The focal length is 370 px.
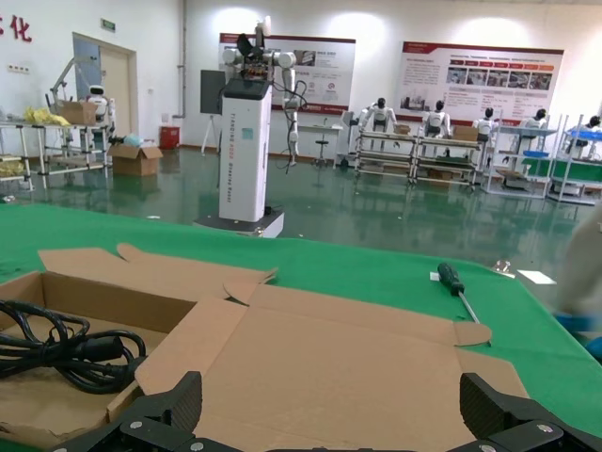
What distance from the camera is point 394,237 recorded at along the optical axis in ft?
11.508

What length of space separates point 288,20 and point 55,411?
7044 millimetres

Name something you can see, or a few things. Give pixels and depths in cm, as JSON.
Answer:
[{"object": "lid", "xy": [348, 366], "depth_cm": 38.4}]

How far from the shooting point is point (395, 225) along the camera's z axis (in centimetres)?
385.8

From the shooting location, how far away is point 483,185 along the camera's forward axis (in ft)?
19.363

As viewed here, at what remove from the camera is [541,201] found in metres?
5.396

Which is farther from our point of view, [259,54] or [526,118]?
[526,118]

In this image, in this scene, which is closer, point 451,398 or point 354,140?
point 451,398

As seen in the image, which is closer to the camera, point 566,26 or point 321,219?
point 321,219

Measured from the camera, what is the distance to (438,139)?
18.953 feet

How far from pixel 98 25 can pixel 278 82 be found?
442.6 cm

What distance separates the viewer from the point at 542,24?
5.649 meters

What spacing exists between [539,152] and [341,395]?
638.0 cm

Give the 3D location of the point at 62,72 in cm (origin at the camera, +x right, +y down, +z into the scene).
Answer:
(-333.4, -216.5, 505.0)

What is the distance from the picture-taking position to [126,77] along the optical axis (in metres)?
6.089

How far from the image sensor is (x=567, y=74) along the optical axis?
571.8 cm

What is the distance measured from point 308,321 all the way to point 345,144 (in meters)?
6.297

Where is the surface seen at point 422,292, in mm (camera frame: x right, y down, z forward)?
(208, 111, 638)
